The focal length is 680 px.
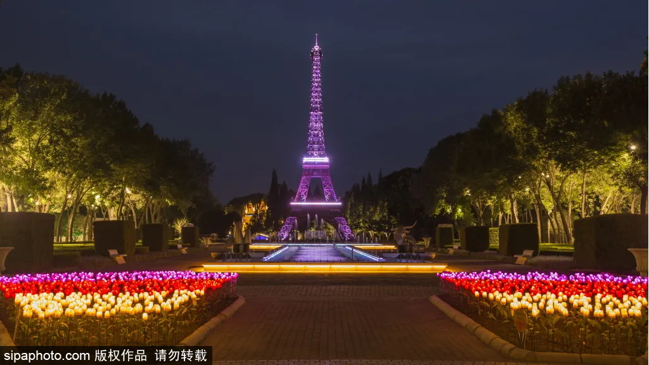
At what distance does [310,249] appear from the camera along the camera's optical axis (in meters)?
54.7

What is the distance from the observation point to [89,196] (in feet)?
166

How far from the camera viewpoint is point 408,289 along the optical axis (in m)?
19.2

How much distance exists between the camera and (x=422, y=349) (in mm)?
10031

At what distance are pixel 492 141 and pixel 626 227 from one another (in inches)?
828

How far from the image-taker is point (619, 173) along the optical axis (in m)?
37.4

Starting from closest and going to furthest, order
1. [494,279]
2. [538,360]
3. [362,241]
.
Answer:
[538,360], [494,279], [362,241]

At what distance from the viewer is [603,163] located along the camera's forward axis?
3588 cm

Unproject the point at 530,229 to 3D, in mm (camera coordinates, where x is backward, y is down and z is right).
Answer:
(-32188, 2226, 9726)

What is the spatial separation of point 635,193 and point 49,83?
38.8 m

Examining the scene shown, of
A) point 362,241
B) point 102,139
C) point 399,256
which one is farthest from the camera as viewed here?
point 362,241

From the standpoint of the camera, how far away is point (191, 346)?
9.41m

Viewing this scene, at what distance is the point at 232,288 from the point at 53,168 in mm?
24319

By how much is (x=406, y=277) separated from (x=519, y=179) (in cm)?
2295

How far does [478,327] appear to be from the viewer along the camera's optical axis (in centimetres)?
1117

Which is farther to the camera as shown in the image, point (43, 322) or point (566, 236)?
point (566, 236)

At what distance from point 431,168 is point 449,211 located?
668cm

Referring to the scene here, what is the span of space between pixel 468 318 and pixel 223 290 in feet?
19.9

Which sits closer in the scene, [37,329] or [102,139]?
[37,329]

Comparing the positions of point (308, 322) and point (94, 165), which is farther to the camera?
point (94, 165)

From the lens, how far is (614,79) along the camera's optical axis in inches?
1298

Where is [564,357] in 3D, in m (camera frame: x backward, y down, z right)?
(-9.08, 2.33, 3.19)

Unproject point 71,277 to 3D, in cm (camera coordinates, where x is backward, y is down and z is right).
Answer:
(-1639, 229, -608)
